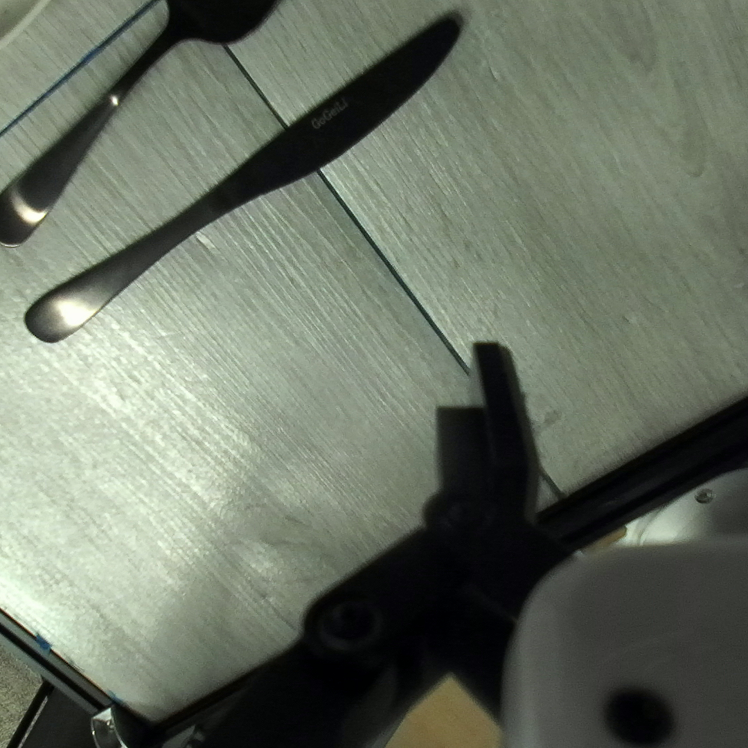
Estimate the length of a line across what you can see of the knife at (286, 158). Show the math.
Real size ≈ 24.0 cm
Endpoints: (34, 335), (456, 40)
Apparent size = sqrt((456 - 34)^2 + (335 - 40)^2) = 515 px
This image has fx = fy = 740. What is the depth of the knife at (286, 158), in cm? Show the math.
Distance = focal length * real size / apparent size = 740 * 24.0 / 515 = 34.5 cm
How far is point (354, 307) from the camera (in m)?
0.357
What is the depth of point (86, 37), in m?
0.304
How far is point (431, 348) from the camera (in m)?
0.367
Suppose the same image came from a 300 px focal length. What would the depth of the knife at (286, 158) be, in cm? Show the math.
Distance = focal length * real size / apparent size = 300 * 24.0 / 515 = 14.0 cm
